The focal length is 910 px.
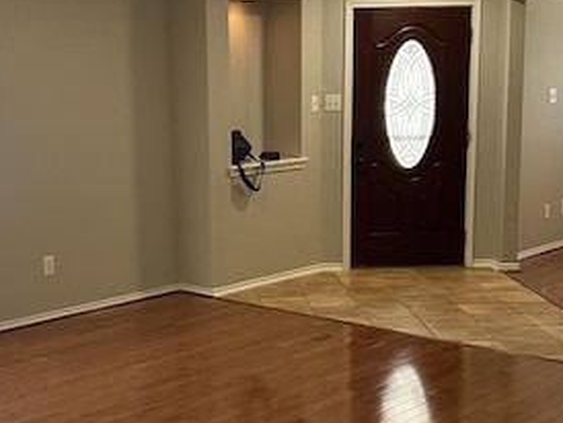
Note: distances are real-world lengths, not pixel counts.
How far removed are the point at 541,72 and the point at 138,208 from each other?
136 inches

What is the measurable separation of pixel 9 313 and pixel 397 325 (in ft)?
8.09

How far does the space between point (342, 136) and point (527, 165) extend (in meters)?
1.55

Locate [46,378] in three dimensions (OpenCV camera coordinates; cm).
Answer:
(-124, 88, 466)

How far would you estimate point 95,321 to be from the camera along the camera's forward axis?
589 centimetres

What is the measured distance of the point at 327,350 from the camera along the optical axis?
17.0 ft

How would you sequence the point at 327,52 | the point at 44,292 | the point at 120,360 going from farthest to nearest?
the point at 327,52, the point at 44,292, the point at 120,360

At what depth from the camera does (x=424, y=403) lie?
14.0ft

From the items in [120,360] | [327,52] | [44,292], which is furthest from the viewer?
[327,52]

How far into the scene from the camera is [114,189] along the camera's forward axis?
20.5ft

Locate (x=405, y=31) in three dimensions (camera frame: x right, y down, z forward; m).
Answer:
(0.94, -1.38, 7.13)

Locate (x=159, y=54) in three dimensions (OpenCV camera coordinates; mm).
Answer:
(-875, -1116, 6451)

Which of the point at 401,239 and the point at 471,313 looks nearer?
the point at 471,313

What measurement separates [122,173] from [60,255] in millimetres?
742

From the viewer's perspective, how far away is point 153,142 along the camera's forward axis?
6.47 metres

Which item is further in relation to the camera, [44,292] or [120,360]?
[44,292]

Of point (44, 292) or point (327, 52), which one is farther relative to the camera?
point (327, 52)

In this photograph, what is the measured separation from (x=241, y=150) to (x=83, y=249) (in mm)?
1412

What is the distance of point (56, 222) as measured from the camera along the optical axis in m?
5.91

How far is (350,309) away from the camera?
6.09 meters

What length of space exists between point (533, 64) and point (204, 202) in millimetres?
2913

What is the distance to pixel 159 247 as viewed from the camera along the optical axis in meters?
6.61

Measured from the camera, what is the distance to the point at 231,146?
259 inches
